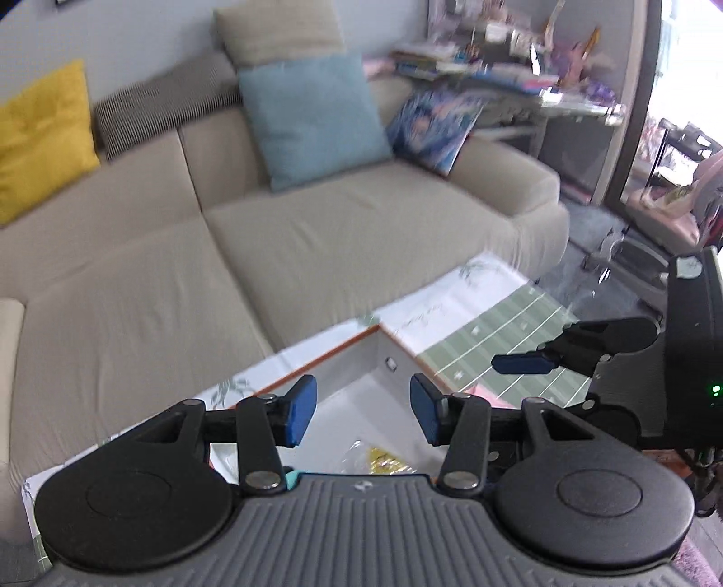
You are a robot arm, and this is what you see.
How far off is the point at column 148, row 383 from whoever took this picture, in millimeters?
505 mm
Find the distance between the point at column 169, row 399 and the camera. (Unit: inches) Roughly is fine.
19 in
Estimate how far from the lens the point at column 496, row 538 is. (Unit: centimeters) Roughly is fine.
4 cm
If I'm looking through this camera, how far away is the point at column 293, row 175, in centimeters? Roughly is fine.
91 cm
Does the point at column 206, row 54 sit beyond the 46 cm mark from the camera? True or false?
True
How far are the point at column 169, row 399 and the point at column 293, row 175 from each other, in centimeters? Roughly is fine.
69 cm
